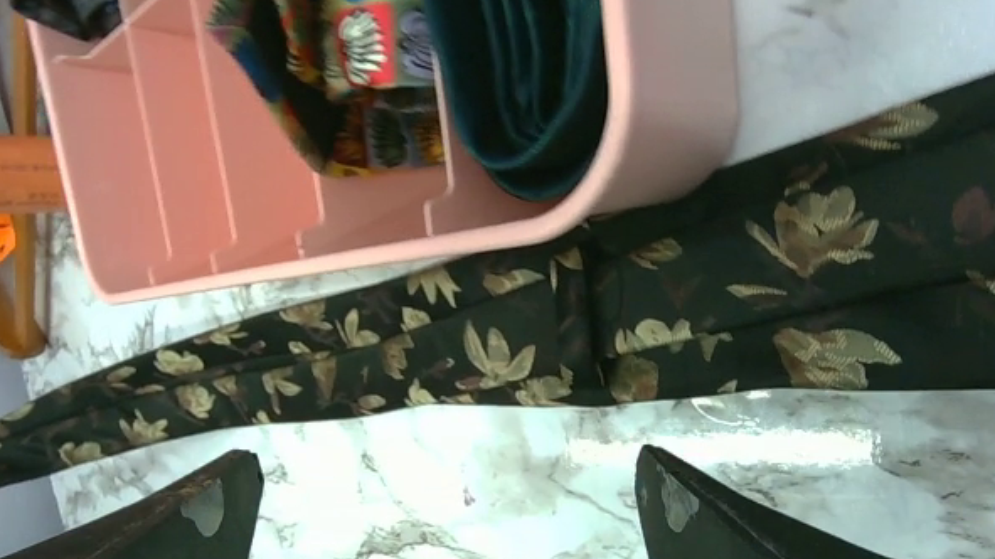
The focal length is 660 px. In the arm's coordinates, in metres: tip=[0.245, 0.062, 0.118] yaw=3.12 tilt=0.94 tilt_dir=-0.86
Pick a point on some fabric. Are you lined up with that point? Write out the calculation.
Fabric: pixel (835, 260)
Spot straight below the gripper: (643, 384)
Offset right in the image ≈ 0.053 m
Offset up in the image ≈ 0.041 m
Image right, in the arm's axes = (cos(yaw), sin(yaw)) = (cos(3.12), sin(3.12)) = (-1.000, 0.022)
Image up, in the arm's axes = (-sin(yaw), cos(yaw)) = (-0.022, -1.000)
Move = offset right * image right + offset up * image up = 0.053 * (-1.000, 0.022) + 0.041 * (-0.022, -1.000) = (-0.054, -0.040) m
Target = tip + move = (0.245, 0.062) + (-0.054, -0.040) = (0.191, 0.022) m
Distance to move = sqrt((-0.054)^2 + (-0.040)^2) = 0.067 m
Lined up (within 0.02 m)? 0.067 >= 0.02, so no
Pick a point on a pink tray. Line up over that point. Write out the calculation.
Pink tray: pixel (192, 196)
Spot straight below the gripper: (643, 384)
Offset right in the image ≈ -0.223 m
Offset up in the image ≈ 0.065 m
Image right, in the arm's axes = (cos(yaw), sin(yaw)) = (cos(3.12), sin(3.12)) = (-1.000, 0.022)
Image up, in the arm's axes = (-sin(yaw), cos(yaw)) = (-0.022, -1.000)
Move = offset right * image right + offset up * image up = -0.223 * (-1.000, 0.022) + 0.065 * (-0.022, -1.000) = (0.222, -0.070) m
Target = tip + move = (0.245, 0.062) + (0.222, -0.070) = (0.467, -0.008) m
Distance to move = sqrt(0.222^2 + (-0.070)^2) = 0.233 m
Already lined up (within 0.02 m)? 0.233 >= 0.02, so no
